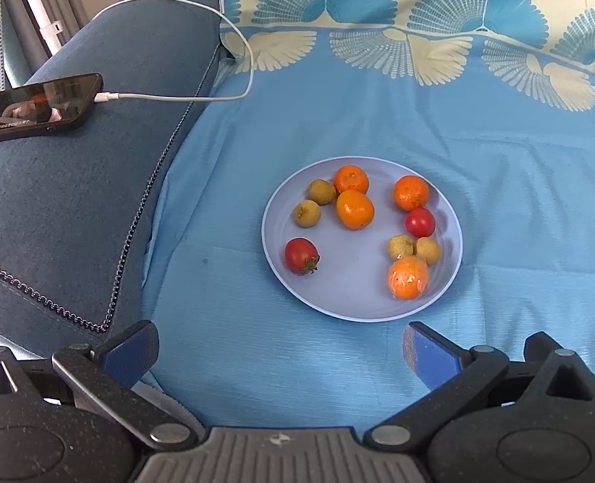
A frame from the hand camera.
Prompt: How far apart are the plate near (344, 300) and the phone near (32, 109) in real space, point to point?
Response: About 34.1 centimeters.

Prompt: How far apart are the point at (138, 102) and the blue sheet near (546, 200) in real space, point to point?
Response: About 48.6 centimeters.

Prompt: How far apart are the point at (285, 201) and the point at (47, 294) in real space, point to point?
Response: About 24.4 centimeters.

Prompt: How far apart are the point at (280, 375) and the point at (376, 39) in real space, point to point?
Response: About 56.2 centimeters.

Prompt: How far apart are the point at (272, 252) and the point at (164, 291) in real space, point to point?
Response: About 11.2 centimeters.

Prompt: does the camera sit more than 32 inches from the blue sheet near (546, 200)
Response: No.

